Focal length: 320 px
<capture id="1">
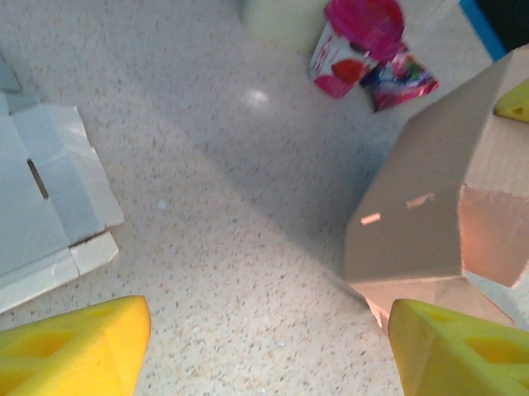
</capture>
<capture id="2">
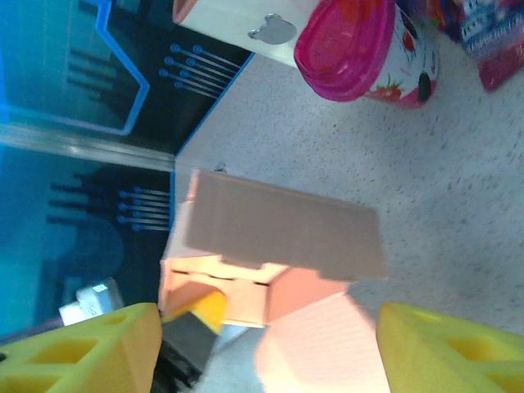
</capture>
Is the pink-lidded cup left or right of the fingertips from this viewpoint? Right
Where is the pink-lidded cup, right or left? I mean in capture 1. Right
